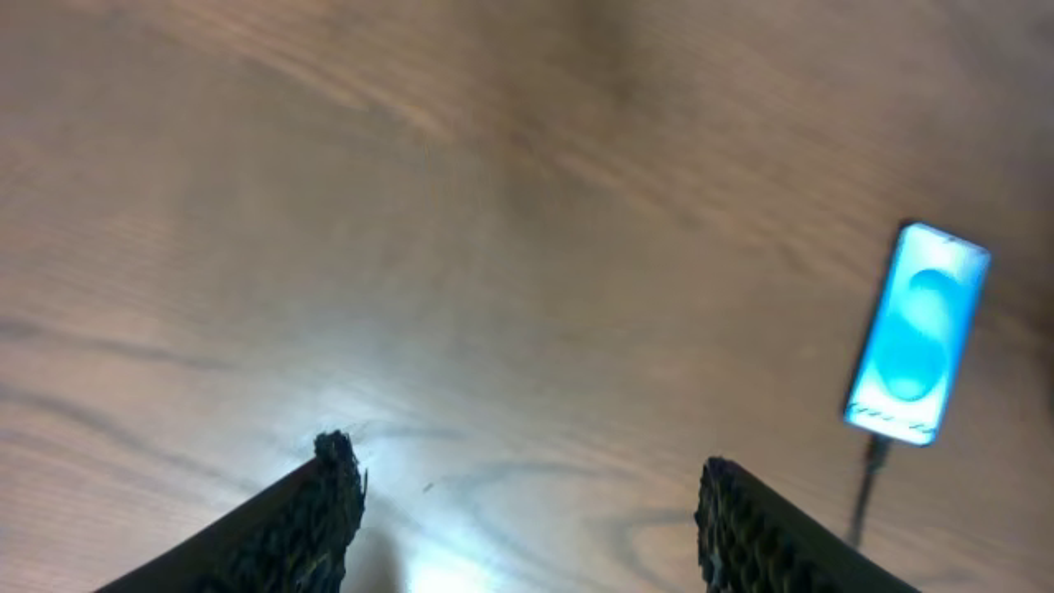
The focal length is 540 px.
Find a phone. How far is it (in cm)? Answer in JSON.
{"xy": [901, 381], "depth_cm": 39.6}
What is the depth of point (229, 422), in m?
0.331
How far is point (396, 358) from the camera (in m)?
0.345
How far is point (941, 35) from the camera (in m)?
0.399
